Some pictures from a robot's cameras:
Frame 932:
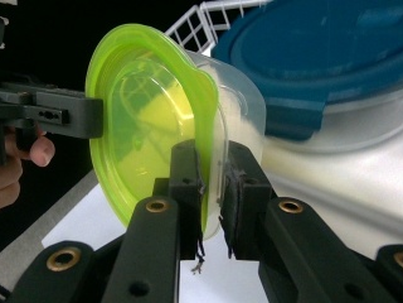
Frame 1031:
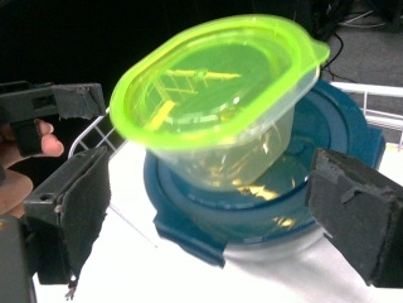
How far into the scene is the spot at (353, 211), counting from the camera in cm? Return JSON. {"answer_cm": 7.5}
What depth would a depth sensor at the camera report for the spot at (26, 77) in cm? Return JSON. {"answer_cm": 93.2}
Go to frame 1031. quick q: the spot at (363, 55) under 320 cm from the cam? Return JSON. {"answer": true}
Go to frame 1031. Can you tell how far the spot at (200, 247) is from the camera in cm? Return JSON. {"answer_cm": 14.8}
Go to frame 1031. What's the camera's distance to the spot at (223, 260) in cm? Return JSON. {"answer_cm": 14.4}
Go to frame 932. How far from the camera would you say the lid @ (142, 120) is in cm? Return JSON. {"answer_cm": 14.4}
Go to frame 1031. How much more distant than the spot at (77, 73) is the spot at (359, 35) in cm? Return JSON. {"answer_cm": 70.9}
